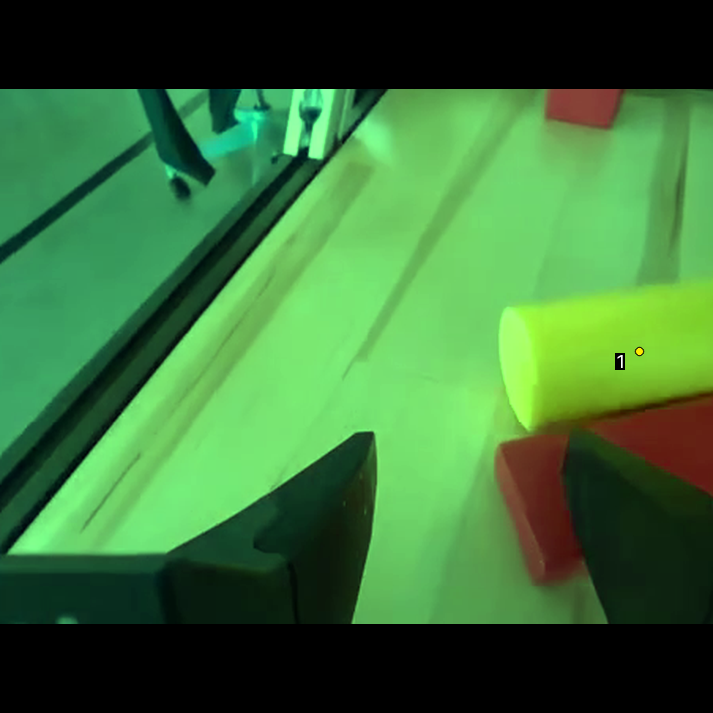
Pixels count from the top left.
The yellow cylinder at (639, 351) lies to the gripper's right.
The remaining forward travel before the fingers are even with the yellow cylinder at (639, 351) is 1.2 centimetres.
